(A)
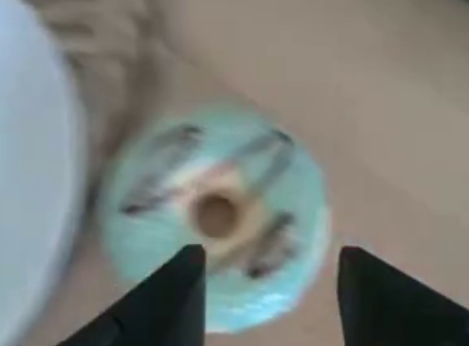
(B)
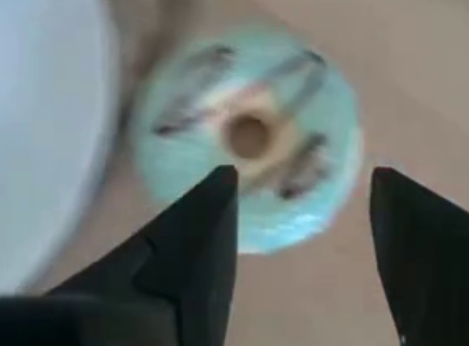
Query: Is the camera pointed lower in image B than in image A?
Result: yes
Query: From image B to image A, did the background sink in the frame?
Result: yes
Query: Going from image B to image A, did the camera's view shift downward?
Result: no
